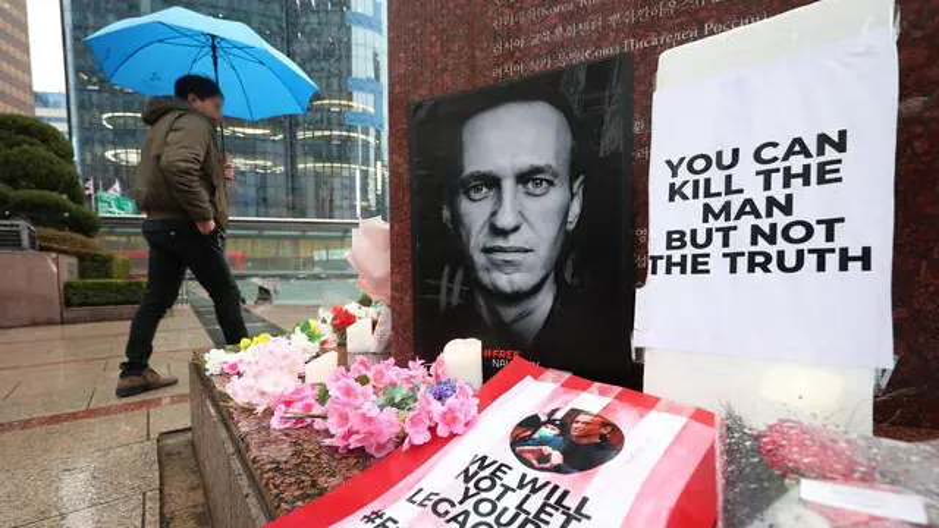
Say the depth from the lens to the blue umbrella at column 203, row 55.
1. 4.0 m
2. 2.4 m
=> 2. 2.4 m
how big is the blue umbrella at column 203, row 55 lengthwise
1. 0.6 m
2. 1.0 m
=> 2. 1.0 m
